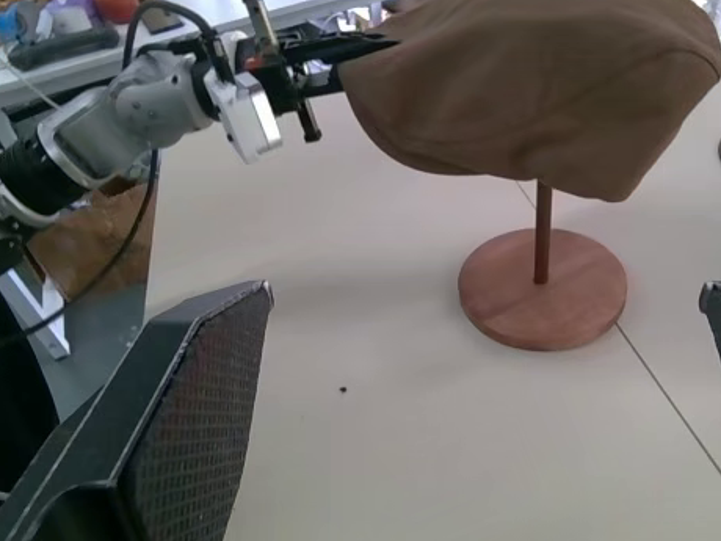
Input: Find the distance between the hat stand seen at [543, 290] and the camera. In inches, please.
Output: 20.3
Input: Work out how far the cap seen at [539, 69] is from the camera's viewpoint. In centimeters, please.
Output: 35.3
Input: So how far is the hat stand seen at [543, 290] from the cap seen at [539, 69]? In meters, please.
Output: 0.216
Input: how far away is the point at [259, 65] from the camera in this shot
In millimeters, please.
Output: 415
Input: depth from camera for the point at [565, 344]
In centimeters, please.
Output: 47.6
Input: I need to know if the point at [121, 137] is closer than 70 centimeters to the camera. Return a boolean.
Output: true
